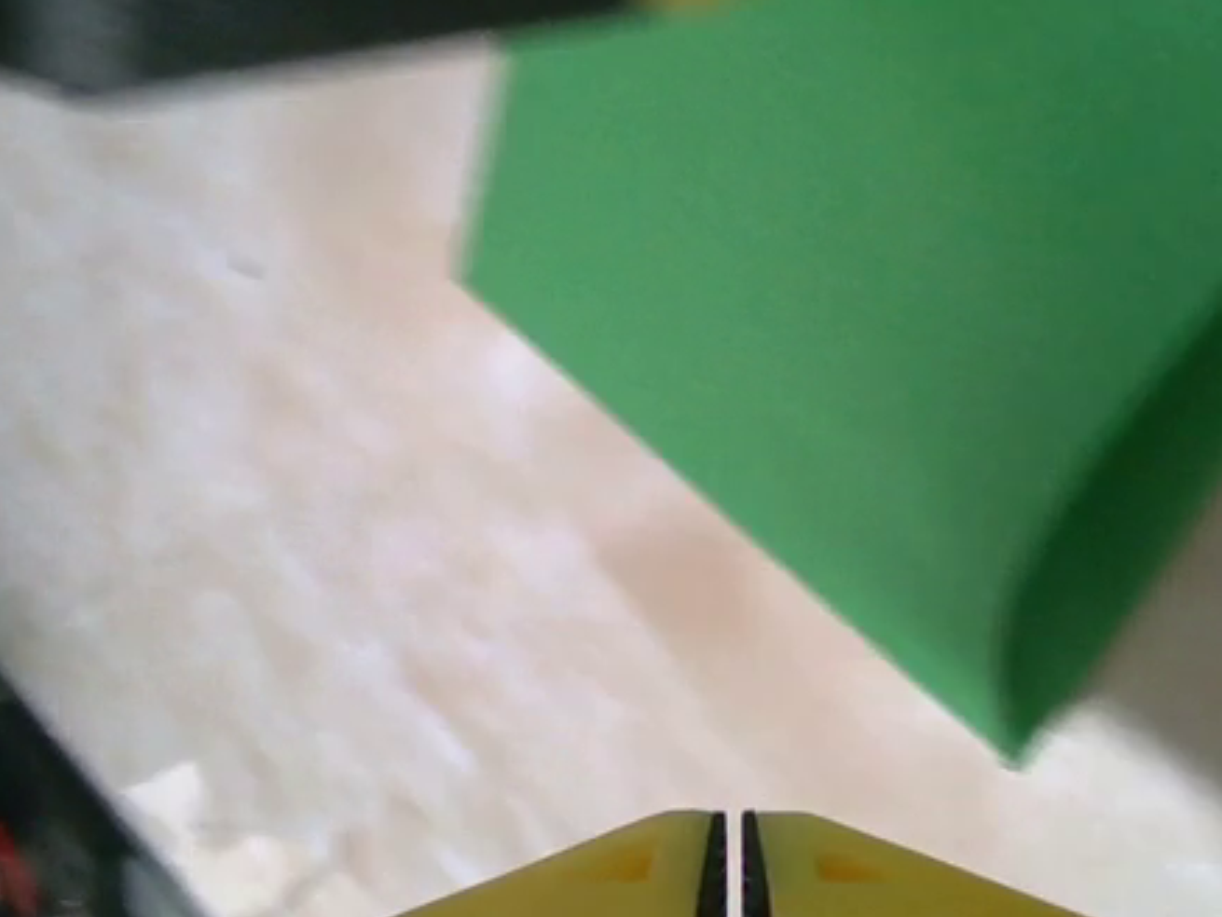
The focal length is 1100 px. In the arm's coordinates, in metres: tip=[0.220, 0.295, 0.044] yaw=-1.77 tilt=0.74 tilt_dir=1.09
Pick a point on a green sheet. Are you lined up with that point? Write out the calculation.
Green sheet: pixel (943, 241)
Where the gripper would land if lowered vertically: (941, 714)
Gap right in the picture ~ -0.001 m
Gap up in the picture ~ 0.050 m
Picture right, in the arm's axes = (cos(yaw), sin(yaw)) = (cos(-1.77), sin(-1.77)) = (-0.198, -0.980)
Picture up, in the arm's axes = (-sin(yaw), cos(yaw)) = (0.980, -0.198)
Move = gap right * picture right + gap up * picture up = -0.001 * (-0.198, -0.980) + 0.050 * (0.980, -0.198) = (0.049, -0.009) m
New position = tip + move = (0.220, 0.295) + (0.049, -0.009) = (0.269, 0.286) m
Distance to move = sqrt(0.049**2 + (-0.009)**2) = 0.050 m
Lined up (within 0.02 m)? 0.050 >= 0.02, so no
